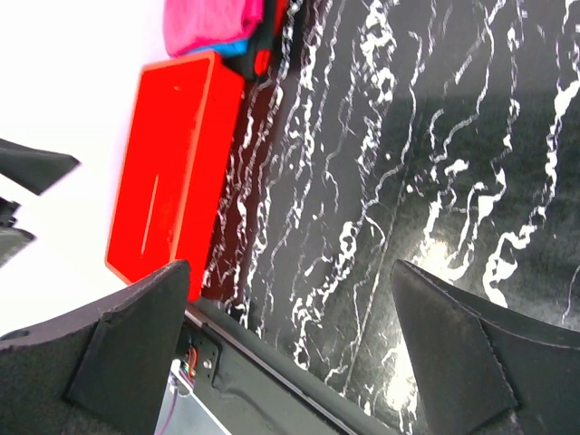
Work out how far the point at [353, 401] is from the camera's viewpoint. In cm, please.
41.0
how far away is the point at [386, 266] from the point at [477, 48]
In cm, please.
24.5
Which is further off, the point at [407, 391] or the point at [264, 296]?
point at [264, 296]
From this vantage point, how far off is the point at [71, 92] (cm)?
68.9
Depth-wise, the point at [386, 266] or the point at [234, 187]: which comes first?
point at [386, 266]
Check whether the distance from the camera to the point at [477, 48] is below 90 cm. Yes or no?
yes
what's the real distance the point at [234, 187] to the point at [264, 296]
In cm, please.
19.6
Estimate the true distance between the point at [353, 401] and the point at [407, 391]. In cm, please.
7.1
